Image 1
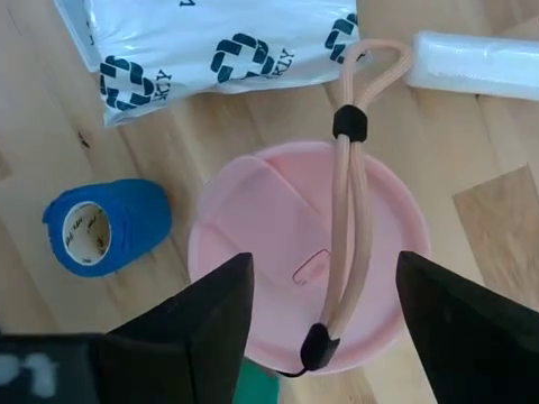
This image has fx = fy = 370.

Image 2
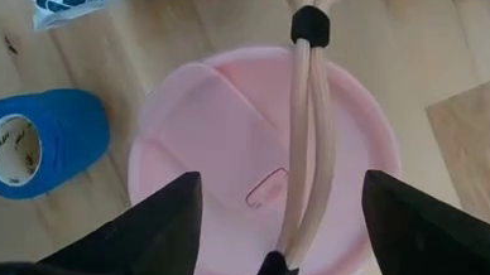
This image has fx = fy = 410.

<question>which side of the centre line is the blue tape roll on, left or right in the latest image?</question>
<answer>Left.</answer>
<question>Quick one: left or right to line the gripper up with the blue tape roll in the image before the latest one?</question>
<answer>Left.</answer>
